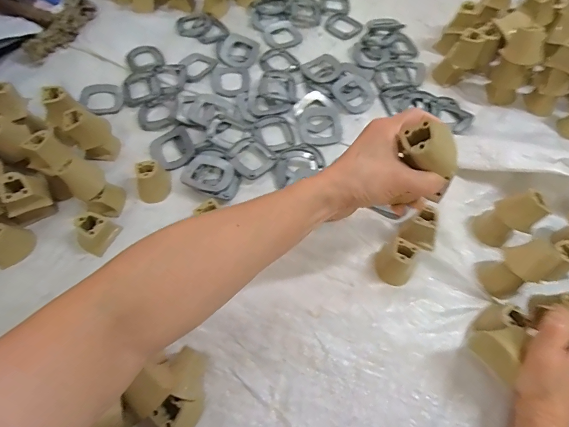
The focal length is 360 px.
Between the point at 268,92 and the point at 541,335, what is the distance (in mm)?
449

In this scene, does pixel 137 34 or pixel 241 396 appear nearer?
pixel 241 396

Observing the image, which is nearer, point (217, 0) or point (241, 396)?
point (241, 396)

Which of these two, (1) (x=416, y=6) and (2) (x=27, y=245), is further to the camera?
(1) (x=416, y=6)

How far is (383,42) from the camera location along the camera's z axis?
610 mm

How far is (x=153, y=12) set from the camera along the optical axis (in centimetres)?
64.3

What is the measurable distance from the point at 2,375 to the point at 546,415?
1.274ft

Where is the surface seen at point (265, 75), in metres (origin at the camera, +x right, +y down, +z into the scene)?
(-0.030, -0.215, 0.554)

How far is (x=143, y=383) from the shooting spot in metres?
0.284

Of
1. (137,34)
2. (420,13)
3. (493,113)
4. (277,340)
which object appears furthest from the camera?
(420,13)

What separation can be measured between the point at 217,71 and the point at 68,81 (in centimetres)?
23.2

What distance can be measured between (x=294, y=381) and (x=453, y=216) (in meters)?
0.284

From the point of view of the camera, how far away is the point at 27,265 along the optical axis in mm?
409

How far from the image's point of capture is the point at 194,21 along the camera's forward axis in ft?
2.045

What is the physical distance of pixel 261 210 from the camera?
0.899 ft

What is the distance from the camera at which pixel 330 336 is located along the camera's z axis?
0.376 m

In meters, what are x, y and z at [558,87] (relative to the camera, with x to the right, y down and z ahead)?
(0.403, -0.184, 0.522)

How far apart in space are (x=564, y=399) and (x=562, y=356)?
0.133 ft

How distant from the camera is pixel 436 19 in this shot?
0.670m

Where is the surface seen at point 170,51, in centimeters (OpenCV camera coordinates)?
(-19.0, -27.1, 59.3)

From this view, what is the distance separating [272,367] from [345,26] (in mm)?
578

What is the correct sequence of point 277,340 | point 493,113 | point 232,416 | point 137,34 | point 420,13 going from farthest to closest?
1. point 420,13
2. point 137,34
3. point 493,113
4. point 277,340
5. point 232,416

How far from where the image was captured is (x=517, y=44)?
0.495 metres
